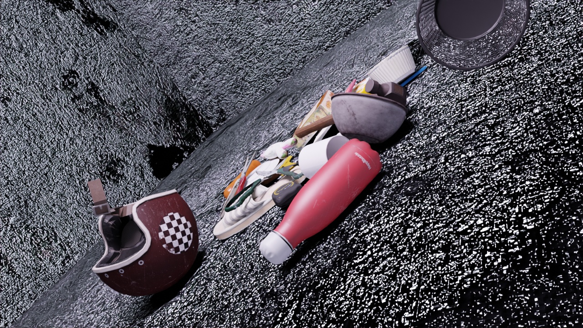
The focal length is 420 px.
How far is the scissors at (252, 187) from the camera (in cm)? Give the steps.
Edge pixels: (224, 211), (302, 173)
Physical size across the view ≈ 18.8 cm
Apparent size = √((302 − 224)² + (211 − 173)²) = 87 px
Distance from the camera = focal length × physical size ÷ apparent size = 420 × 18.8 ÷ 87 = 90.8 cm
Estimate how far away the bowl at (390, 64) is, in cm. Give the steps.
Edge pixels: (368, 75), (409, 48)
Physical size across the view ≈ 12.2 cm
Apparent size = √((409 − 368)² + (75 − 48)²) = 49 px
Distance from the camera = focal length × physical size ÷ apparent size = 420 × 12.2 ÷ 49 = 104.6 cm
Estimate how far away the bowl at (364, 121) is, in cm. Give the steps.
Edge pixels: (331, 99), (406, 117)
Physical size across the view ≈ 14.4 cm
Apparent size = √((406 − 331)² + (117 − 99)²) = 77 px
Distance from the camera = focal length × physical size ÷ apparent size = 420 × 14.4 ÷ 77 = 78.5 cm
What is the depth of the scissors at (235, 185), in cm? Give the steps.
Edge pixels: (254, 151), (222, 217)
Physical size across the view ≈ 19.3 cm
Apparent size = √((254 − 222)² + (217 − 151)²) = 73 px
Distance from the camera = focal length × physical size ÷ apparent size = 420 × 19.3 ÷ 73 = 111.0 cm
